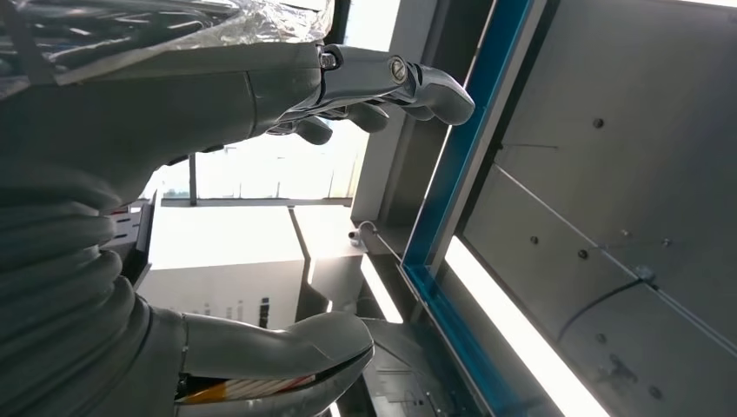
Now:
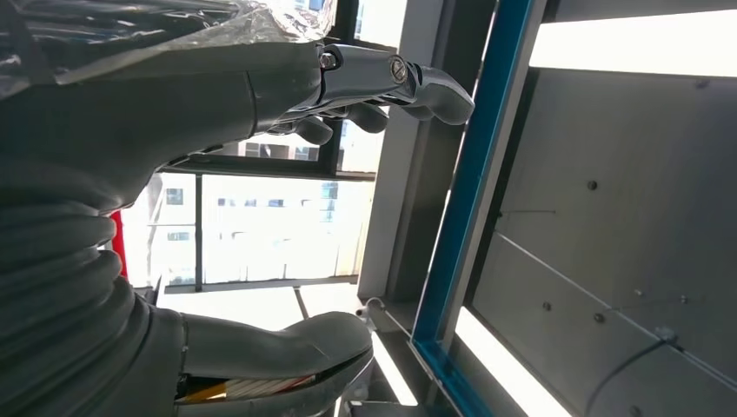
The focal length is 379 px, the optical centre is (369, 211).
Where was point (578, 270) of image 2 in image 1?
[570, 208]
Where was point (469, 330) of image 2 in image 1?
[458, 258]
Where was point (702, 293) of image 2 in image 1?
[687, 237]
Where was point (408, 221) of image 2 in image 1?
[407, 147]
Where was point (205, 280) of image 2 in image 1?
[199, 195]
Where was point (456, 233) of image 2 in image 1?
[455, 164]
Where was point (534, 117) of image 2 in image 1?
[549, 45]
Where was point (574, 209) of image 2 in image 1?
[577, 147]
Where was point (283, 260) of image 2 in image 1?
[277, 179]
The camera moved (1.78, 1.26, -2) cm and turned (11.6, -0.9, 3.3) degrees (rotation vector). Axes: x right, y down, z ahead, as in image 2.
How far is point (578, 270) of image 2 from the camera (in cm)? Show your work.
Match in image 1: (570, 208)
Lens distortion: small
Corrected for the turn = (570, 208) rotated by (-11.6, 0.9, -3.3) degrees = (583, 274)
Shift in x = 583 - 578 = 5 px, too small to triangulate
Estimated depth: about 211.6 cm
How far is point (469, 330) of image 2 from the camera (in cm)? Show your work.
Match in image 1: (458, 258)
Lens distortion: small
Corrected for the turn = (458, 258) rotated by (-11.6, 0.9, -3.3) degrees = (474, 334)
Shift in x = 474 - 469 = 5 px, too small to triangulate
Estimated depth: about 192.7 cm
